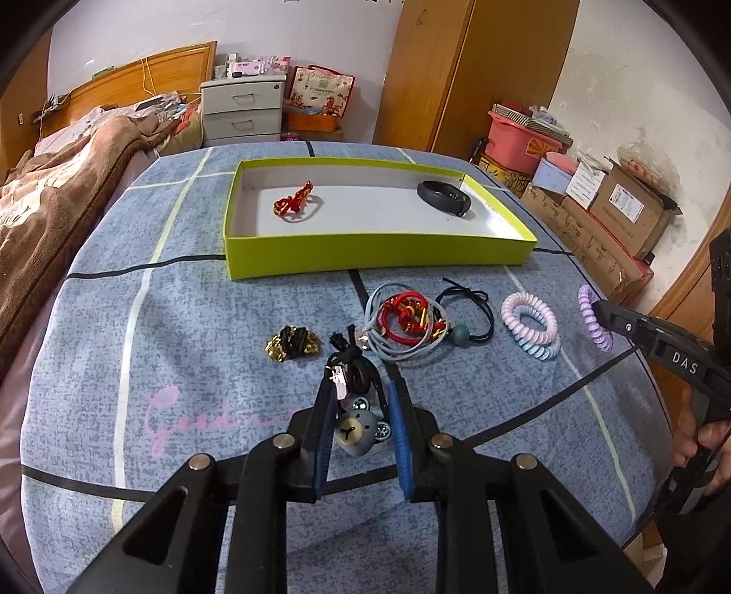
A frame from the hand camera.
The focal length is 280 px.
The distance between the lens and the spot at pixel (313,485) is 6 centimeters.
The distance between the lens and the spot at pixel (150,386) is 12 centimeters.
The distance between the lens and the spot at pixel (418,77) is 94 centimeters.
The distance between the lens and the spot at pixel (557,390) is 16 centimeters.
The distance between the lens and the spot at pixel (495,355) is 18 centimeters.
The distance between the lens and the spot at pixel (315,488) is 6 centimeters.
